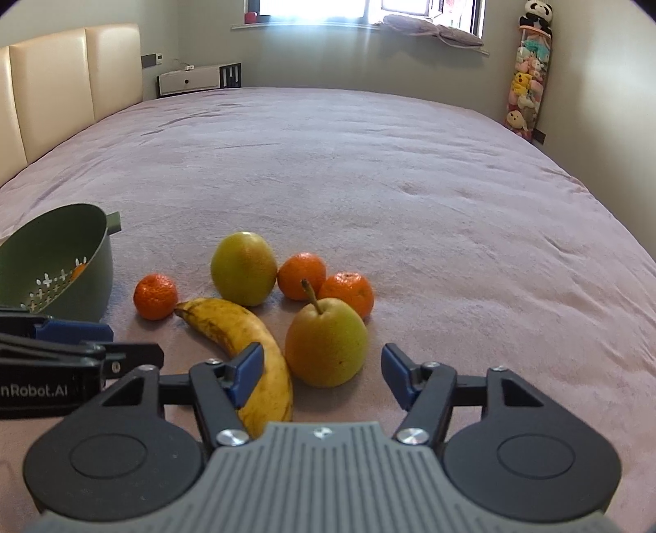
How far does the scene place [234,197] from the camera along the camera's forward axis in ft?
1.43

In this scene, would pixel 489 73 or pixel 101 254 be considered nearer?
pixel 101 254

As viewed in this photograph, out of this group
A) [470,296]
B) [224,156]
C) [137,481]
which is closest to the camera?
[137,481]

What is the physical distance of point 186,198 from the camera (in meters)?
0.43

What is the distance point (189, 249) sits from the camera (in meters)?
0.34

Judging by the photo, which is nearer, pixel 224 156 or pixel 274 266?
pixel 274 266

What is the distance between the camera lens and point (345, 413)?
20.6cm

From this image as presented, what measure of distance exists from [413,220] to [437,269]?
0.10 m

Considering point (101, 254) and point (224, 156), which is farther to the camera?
point (224, 156)

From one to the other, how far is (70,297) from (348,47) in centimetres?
222.3

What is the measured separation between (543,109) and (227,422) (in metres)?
2.57

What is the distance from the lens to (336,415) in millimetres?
205

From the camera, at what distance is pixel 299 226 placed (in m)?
0.38

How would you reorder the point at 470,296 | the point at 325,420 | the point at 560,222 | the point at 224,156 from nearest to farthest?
1. the point at 325,420
2. the point at 470,296
3. the point at 560,222
4. the point at 224,156

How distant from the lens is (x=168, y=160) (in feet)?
1.84

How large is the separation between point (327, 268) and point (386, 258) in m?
0.07

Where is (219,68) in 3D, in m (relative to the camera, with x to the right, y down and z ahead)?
(-0.647, -1.295, 1.505)

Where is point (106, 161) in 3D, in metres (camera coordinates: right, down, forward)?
(-0.553, -0.293, 0.596)

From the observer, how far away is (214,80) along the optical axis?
1.53m

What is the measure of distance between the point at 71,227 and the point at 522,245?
0.60 m

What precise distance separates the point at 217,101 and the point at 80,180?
0.74m

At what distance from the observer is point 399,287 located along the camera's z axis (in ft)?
0.99

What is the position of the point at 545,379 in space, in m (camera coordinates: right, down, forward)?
(0.202, 0.093, 0.216)
